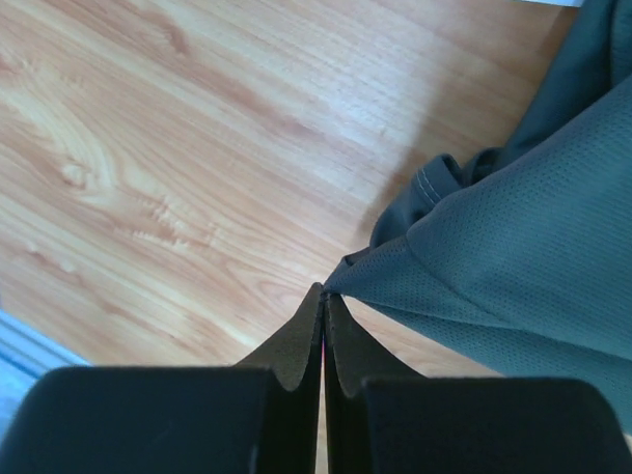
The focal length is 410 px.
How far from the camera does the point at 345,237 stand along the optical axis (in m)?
0.17

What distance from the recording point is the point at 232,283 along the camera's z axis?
0.690 feet

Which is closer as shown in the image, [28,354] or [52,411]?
[52,411]

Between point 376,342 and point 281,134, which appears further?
point 281,134

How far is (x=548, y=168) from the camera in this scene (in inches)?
4.36

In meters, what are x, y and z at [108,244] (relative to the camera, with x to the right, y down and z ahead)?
(-0.117, 0.004, 0.229)

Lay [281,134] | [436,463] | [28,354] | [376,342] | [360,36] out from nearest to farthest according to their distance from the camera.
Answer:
[436,463] → [376,342] → [360,36] → [281,134] → [28,354]

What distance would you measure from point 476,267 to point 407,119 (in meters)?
0.06

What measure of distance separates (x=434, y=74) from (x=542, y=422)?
0.12 meters

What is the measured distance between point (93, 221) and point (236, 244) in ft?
0.29

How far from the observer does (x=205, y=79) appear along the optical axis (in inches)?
6.21

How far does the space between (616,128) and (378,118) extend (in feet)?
0.23

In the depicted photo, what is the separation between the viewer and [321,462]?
62 mm

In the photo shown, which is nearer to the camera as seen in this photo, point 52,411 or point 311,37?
point 52,411

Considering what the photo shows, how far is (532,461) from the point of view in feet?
0.09

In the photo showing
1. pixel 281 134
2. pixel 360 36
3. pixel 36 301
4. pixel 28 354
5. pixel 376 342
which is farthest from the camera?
pixel 28 354

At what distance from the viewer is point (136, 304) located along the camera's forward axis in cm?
24.9

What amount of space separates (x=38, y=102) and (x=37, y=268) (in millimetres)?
122

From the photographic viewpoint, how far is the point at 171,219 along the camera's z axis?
7.96 inches

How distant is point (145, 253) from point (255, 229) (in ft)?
0.25

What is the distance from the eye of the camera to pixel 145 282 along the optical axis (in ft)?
0.77

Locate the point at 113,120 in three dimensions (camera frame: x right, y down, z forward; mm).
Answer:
(-91, -52, 184)

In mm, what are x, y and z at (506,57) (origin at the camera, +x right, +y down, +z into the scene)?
(57, -54, 120)
